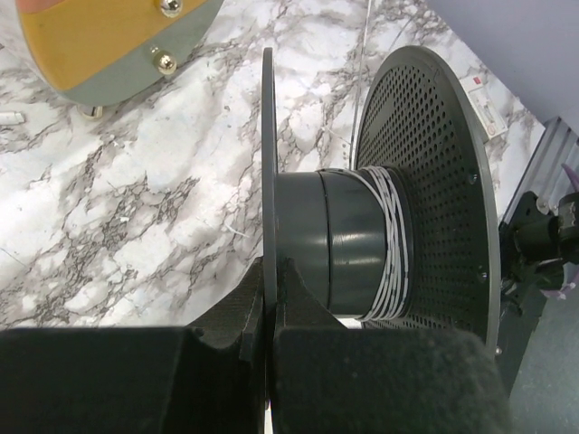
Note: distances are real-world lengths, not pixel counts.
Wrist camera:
The vector from pixel <444, 147> to pixel <277, 22> has a length of 47.0 centimeters.
A string stretched from pixel <492, 302> to pixel <161, 43> would measure 37.4 centimeters.
Pixel <492, 302> sits 10.4 centimeters from the camera.
In this image, the depth of pixel <195, 160> is roughly 41.7 centimeters.
Pixel <161, 43> is at a depth of 35.4 centimeters.
